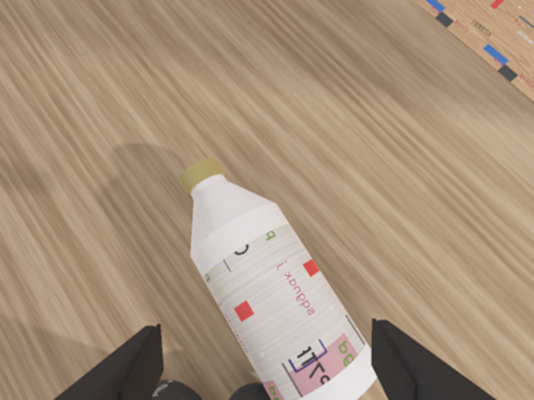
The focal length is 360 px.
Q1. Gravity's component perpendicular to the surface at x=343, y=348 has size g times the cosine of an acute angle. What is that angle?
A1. 51°

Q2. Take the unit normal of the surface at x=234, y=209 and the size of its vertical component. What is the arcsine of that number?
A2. 46°

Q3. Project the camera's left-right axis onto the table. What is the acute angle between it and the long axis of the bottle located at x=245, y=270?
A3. 56°

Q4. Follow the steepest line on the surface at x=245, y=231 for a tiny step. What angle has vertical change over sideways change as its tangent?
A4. 29°

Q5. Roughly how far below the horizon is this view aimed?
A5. 72°

